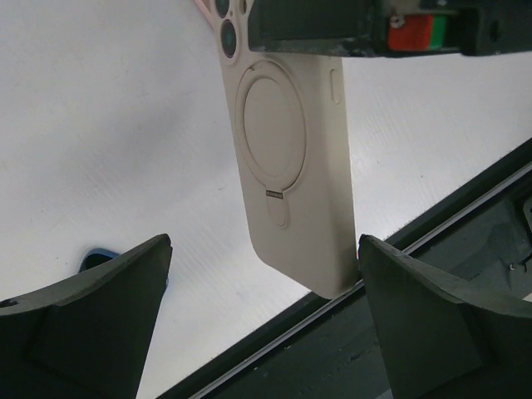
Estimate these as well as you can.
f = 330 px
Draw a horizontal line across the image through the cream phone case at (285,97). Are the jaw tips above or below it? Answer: The jaw tips appear below the cream phone case at (285,97) in the image.
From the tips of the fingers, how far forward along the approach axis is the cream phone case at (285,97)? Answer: 2.6 cm more.
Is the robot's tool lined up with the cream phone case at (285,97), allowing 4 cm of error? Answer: no
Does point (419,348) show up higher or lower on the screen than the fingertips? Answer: Point (419,348) is lower in the picture.
